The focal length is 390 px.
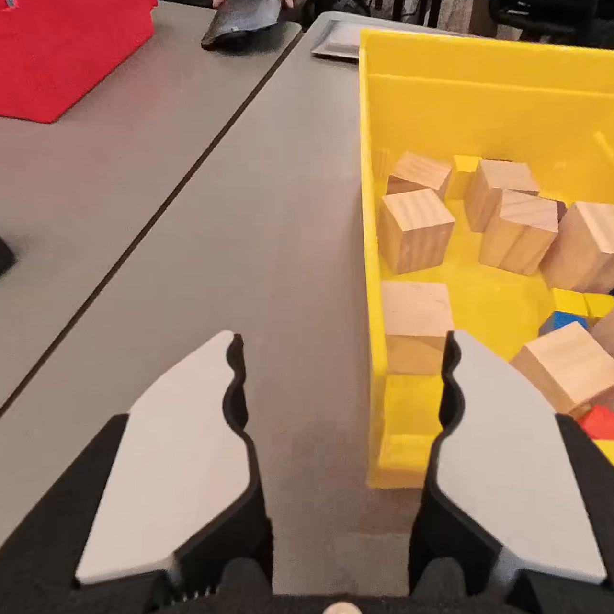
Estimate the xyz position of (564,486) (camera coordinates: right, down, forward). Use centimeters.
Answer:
(4.8, 3.3, 6.3)

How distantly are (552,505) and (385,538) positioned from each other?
0.133m

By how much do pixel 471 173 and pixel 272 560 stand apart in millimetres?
312

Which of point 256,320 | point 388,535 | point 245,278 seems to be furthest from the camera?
point 245,278

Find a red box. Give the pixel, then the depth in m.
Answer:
(13,26), 0.405 m

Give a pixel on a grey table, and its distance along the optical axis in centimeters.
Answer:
(286, 220), 32.6 centimeters

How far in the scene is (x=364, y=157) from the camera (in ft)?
0.644

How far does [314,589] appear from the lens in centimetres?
15.7

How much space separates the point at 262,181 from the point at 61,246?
17.0 centimetres

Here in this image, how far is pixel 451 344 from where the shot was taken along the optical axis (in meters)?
0.112

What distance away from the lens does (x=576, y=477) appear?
65 millimetres

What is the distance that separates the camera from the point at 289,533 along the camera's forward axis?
0.173m

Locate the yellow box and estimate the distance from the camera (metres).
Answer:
(505, 60), 0.286 metres

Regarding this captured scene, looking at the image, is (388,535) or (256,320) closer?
(388,535)

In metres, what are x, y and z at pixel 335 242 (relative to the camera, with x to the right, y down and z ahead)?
(0.024, -0.048, 0.309)

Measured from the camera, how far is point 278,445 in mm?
202

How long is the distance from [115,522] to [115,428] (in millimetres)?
25

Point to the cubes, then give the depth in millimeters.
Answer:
(605, 244), 225 millimeters

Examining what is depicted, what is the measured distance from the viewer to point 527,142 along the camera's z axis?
0.323 meters

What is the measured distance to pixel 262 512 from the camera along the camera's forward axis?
0.234 ft
